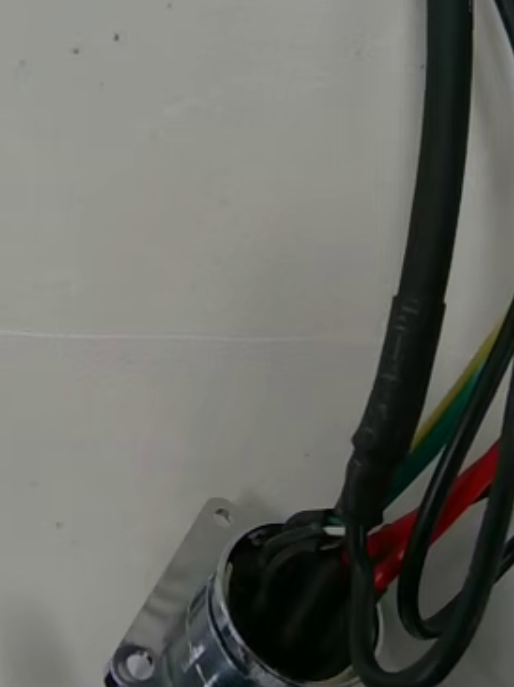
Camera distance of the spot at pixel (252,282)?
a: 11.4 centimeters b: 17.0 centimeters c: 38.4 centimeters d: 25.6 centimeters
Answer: a: 11.4 centimeters
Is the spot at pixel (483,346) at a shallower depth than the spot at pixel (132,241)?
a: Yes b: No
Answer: a: Yes
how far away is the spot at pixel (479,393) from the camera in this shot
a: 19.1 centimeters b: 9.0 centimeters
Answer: b: 9.0 centimeters
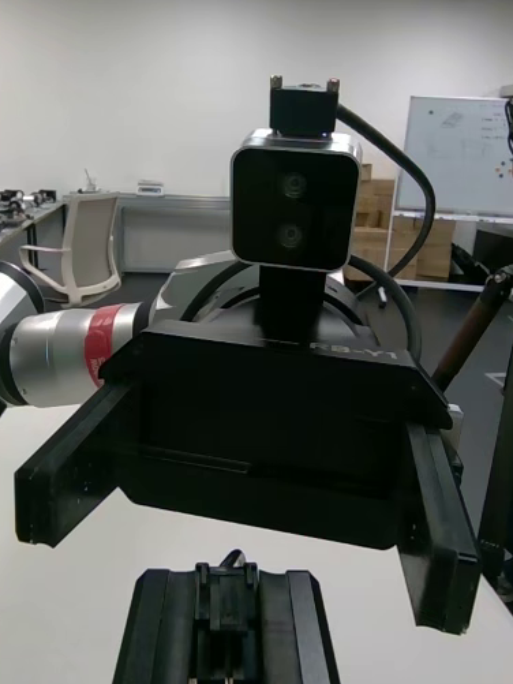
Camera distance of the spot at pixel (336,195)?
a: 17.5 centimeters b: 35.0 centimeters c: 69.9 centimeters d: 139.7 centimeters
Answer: a: 17.5 centimeters
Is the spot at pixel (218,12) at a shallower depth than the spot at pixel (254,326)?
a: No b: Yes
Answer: a: No
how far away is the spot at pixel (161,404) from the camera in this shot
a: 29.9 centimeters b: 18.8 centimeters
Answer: b: 18.8 centimeters
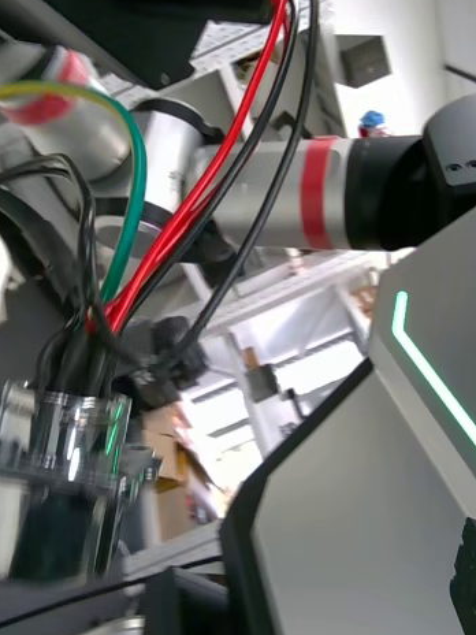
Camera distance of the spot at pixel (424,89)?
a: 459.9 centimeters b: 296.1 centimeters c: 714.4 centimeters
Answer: b: 296.1 centimeters
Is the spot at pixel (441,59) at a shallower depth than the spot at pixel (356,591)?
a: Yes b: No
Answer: b: No
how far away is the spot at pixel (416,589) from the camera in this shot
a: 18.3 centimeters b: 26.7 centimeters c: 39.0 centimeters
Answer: a: 18.3 centimeters
